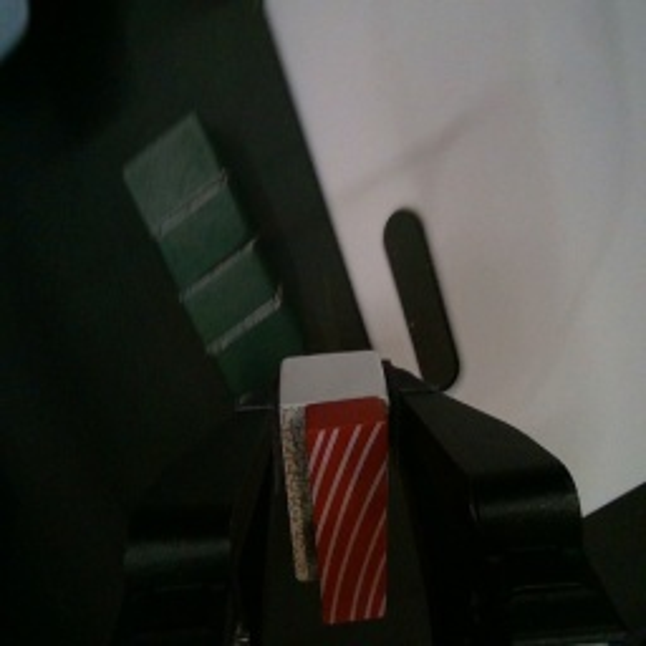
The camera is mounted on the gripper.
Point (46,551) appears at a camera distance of 0.24 meters.
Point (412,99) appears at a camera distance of 0.20 meters.
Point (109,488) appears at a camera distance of 0.24 meters.
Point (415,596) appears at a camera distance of 0.26 meters.
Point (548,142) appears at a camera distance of 0.21 meters.
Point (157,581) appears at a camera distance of 0.07 meters.
